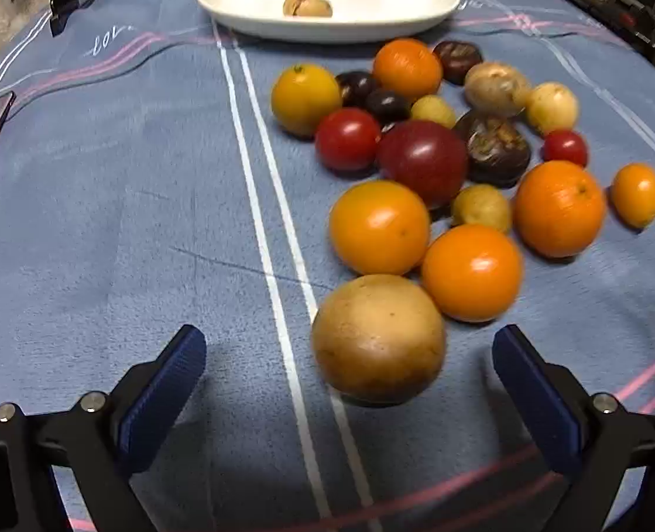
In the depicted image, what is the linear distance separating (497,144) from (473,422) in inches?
5.10

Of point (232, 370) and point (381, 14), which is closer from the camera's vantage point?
point (232, 370)

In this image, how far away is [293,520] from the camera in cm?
9.4

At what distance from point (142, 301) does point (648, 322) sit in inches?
9.30

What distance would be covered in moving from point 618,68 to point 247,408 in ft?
1.50

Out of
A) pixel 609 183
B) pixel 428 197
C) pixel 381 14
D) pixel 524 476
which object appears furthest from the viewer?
pixel 381 14

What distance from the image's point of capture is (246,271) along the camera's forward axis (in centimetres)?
14.8

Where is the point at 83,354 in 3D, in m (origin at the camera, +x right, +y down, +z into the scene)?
(-0.104, 0.041, 0.125)

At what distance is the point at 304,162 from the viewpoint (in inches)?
7.05

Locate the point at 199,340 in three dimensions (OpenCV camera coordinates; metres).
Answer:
(-0.043, 0.025, 0.113)

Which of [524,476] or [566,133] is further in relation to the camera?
[566,133]

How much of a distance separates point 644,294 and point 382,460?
0.15 metres

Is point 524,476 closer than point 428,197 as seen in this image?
Yes

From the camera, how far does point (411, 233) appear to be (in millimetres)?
125

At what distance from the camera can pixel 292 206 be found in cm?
16.6

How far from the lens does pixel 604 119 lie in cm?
20.6

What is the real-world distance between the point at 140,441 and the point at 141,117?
205 millimetres

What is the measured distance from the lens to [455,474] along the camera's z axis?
99 millimetres

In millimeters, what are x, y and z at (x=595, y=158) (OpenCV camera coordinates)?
(179, -67, 184)

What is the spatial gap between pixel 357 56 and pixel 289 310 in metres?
0.20

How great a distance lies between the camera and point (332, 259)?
0.497ft

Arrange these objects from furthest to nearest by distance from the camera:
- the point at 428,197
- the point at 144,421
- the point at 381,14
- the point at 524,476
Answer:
1. the point at 381,14
2. the point at 428,197
3. the point at 524,476
4. the point at 144,421

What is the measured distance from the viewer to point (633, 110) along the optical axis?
0.21 m
